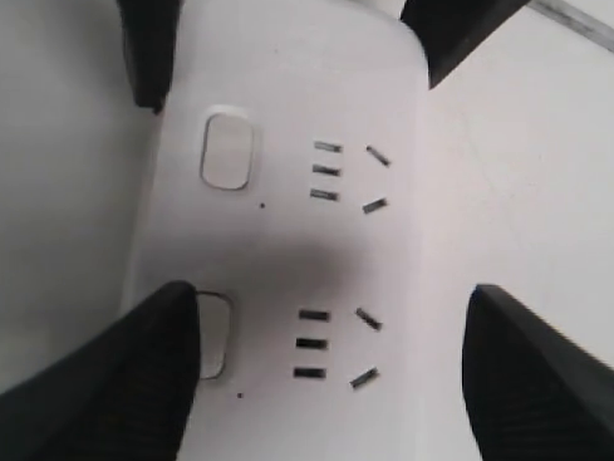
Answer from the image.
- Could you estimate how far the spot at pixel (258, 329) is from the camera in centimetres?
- Along the camera's viewing axis, the spot at pixel (258, 329) is 13.7 centimeters out.
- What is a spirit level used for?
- A spirit level is used to check whether a surface is perfectly horizontal or vertical.
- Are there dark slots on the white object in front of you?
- Yes, there are two groups of short dark slots on it.
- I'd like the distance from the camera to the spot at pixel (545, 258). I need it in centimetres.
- As far as I can tell, the spot at pixel (545, 258) is 20.4 centimeters from the camera.
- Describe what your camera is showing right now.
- Dark gripper parts surround a white panel that has two rounded rectangular pieces resembling switches and two sets of short dark slots resembling power sockets, on a pale surface.
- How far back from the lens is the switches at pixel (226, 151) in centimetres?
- The depth of the switches at pixel (226, 151) is 14.1 centimeters.
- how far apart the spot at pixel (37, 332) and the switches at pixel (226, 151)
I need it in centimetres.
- The spot at pixel (37, 332) and the switches at pixel (226, 151) sit about 6.1 centimeters from each other.
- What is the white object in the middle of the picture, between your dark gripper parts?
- It looks like a white electrical panel or power strip with sockets and switches.
